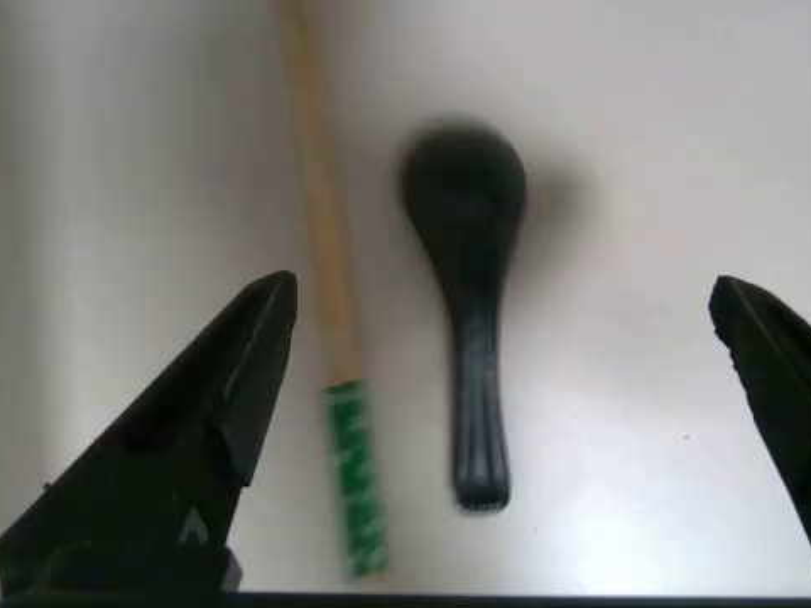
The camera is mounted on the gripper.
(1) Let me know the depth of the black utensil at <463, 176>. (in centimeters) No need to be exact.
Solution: About 21 cm.
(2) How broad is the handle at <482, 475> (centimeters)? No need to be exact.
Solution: About 2 cm.
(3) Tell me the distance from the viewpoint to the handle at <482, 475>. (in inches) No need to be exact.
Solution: About 9 in.
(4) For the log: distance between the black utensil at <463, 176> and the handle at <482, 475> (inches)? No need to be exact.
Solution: About 5 in.
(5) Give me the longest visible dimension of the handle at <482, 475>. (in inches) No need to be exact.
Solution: About 3 in.
